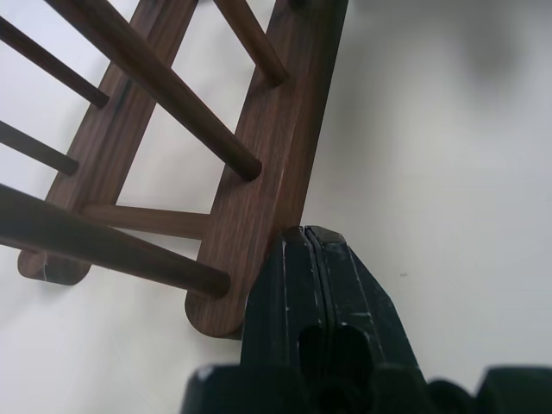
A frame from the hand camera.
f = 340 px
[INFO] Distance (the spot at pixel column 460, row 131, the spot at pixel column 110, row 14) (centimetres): 9.9
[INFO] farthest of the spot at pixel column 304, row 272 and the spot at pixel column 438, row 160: spot at pixel column 438, row 160
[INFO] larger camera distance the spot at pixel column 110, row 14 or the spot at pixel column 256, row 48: spot at pixel column 256, row 48
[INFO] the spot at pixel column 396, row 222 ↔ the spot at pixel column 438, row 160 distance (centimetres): 2.3
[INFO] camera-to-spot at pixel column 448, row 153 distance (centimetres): 10.4
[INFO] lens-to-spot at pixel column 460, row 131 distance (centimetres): 10.5
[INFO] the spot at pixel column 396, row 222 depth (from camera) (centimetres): 10.2
